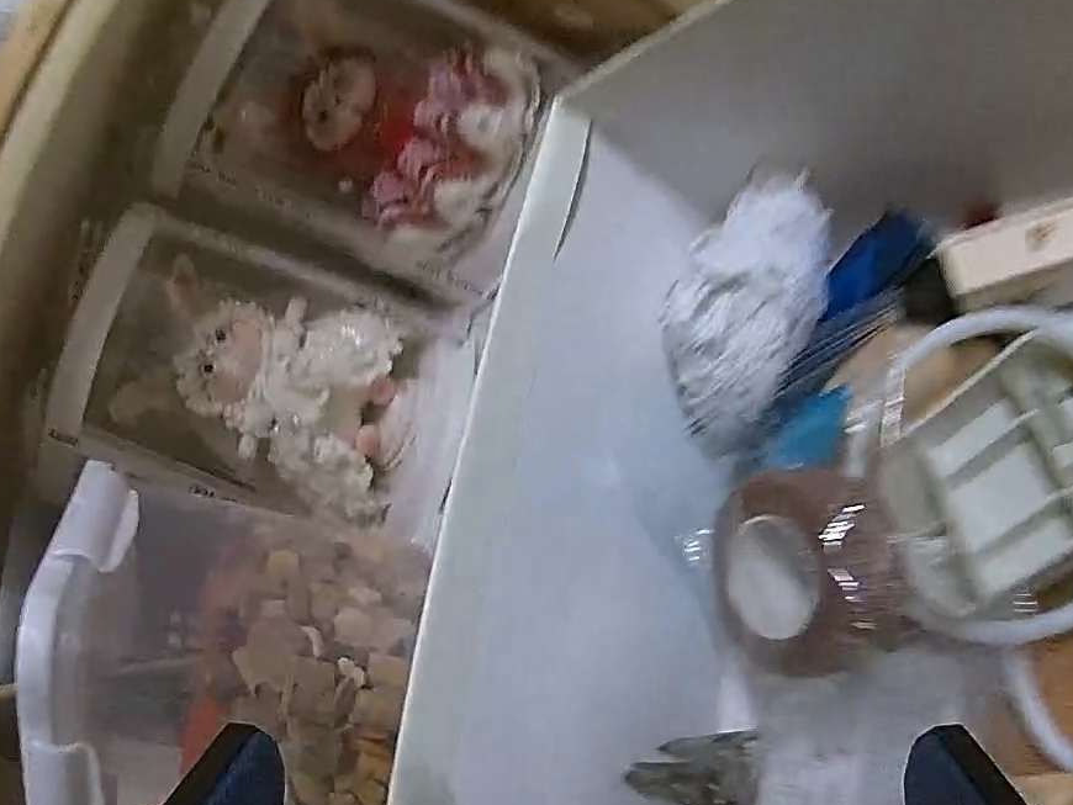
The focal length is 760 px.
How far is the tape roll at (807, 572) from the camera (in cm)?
17.1
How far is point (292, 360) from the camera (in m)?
0.38
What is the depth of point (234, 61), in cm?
28.5
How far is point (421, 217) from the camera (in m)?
0.40
